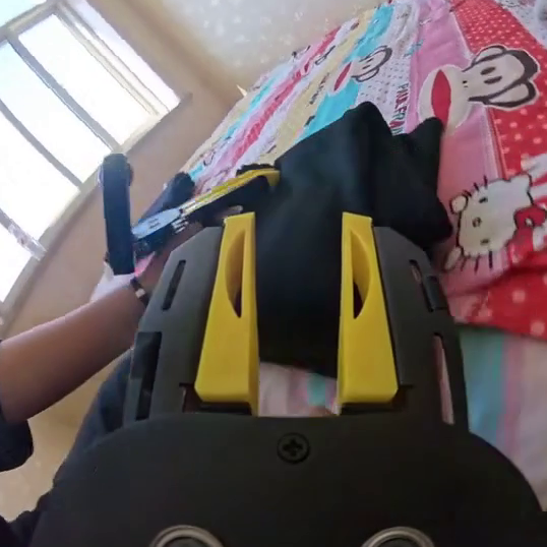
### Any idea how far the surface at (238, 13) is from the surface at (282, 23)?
296 mm

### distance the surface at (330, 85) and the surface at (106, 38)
1948 mm

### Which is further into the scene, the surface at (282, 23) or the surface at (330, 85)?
the surface at (282, 23)

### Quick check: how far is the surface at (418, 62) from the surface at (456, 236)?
432 mm

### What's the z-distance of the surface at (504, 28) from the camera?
242 mm

